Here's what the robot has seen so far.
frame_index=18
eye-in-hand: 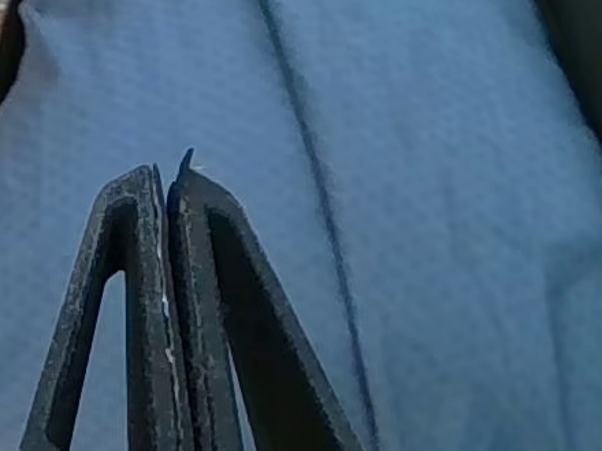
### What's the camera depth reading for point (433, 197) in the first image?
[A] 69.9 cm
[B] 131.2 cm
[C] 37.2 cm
C

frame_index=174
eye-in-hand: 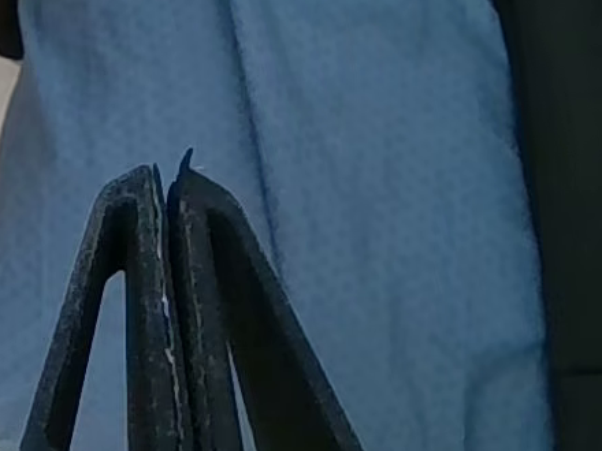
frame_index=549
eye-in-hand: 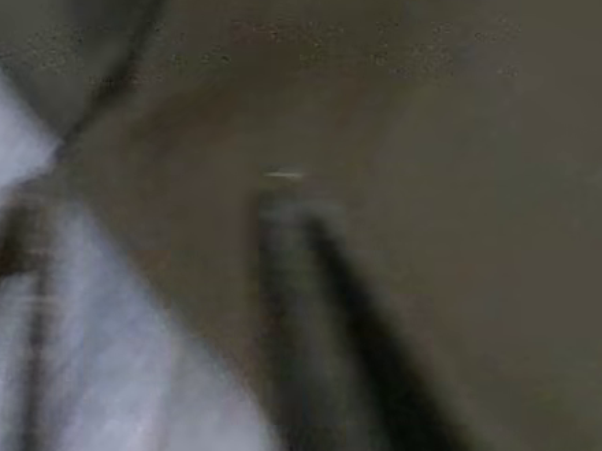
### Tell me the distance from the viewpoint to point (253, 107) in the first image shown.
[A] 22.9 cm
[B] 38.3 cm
B

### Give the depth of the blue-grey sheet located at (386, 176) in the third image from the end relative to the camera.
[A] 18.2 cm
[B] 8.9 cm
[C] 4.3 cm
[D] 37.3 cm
D

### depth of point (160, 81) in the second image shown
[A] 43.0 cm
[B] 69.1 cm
A

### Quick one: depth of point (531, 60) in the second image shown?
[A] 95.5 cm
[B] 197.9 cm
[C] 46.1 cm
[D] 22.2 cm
C

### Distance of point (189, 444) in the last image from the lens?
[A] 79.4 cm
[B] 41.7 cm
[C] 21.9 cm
C

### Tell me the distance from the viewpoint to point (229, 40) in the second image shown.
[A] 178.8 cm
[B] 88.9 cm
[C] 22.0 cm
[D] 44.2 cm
D

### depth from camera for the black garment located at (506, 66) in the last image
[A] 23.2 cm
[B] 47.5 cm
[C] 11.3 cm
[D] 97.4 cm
A

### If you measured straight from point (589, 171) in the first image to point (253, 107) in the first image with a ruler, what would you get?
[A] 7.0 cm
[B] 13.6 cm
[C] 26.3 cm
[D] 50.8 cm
B

